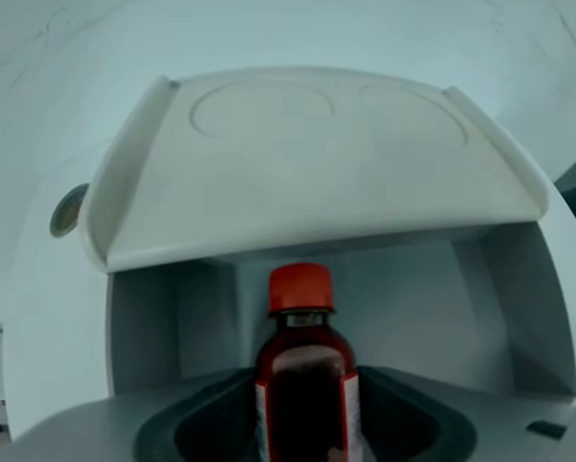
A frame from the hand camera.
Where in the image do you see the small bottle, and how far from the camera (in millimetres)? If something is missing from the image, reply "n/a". (308, 413), 59 mm
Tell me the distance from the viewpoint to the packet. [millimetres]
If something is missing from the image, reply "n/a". n/a
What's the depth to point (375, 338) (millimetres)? Along the camera's viewing axis, point (375, 338) is 103 mm out.
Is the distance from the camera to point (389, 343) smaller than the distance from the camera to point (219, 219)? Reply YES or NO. NO
